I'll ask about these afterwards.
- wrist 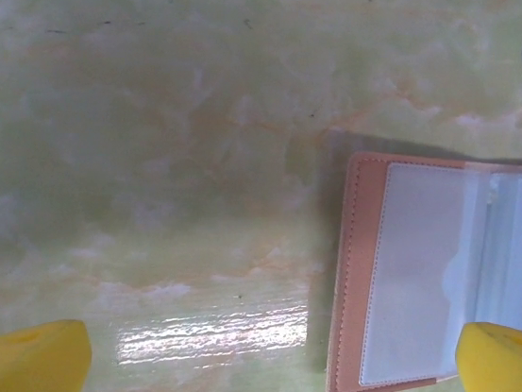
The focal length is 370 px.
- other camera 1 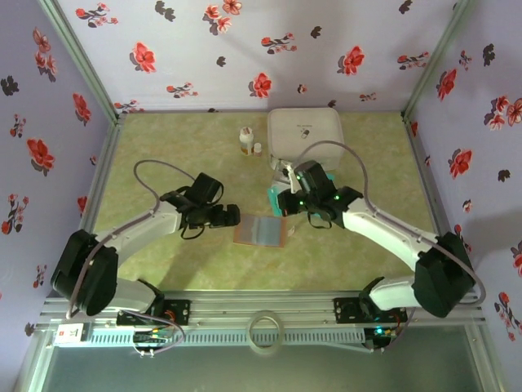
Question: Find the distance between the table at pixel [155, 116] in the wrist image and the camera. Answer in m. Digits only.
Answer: 0.138

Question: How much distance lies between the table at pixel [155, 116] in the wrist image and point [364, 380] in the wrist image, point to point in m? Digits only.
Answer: 0.138

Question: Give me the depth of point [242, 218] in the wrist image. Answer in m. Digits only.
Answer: 0.150

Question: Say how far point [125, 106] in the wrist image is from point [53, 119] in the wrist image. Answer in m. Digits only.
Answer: 0.024

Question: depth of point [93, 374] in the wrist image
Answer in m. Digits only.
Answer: 0.143

